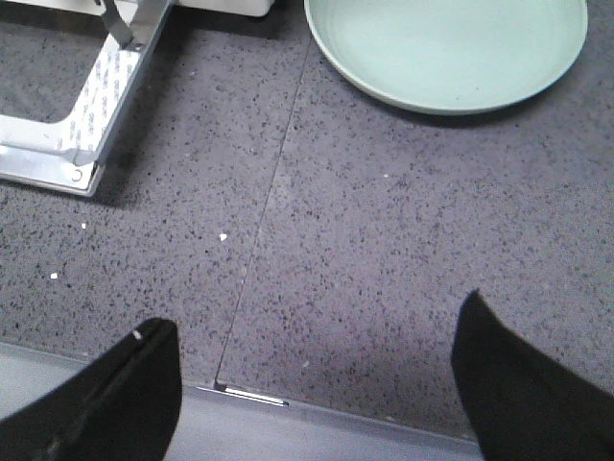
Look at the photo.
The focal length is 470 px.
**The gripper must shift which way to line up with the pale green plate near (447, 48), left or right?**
right

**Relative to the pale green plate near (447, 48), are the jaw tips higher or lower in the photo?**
lower

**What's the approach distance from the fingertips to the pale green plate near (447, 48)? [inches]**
10.8 in

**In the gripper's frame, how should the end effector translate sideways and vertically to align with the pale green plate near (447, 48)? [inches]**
3.9 in right, then 2.6 in up

